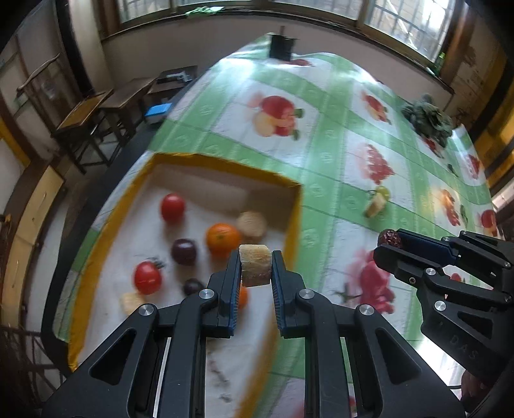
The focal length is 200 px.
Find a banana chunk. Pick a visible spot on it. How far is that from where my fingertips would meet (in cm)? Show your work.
Where the fingertips would meet: pixel (254, 261), depth ≈ 13.1 cm
Banana chunk: pixel (254, 265), depth ≈ 10.8 cm
Forward = object depth - fingertip depth = 10.8 - 13.1 = -2.3 cm
Right of the fingertips ≈ 0.0 cm
Down from the fingertips ≈ -0.4 cm
Total distance = √(forward² + right² + down²) = √((-2.3)² + 0.0² + (-0.4)²) = 2.3 cm
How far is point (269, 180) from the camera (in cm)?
21.1
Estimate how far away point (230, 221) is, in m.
0.222
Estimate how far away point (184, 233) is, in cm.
21.0
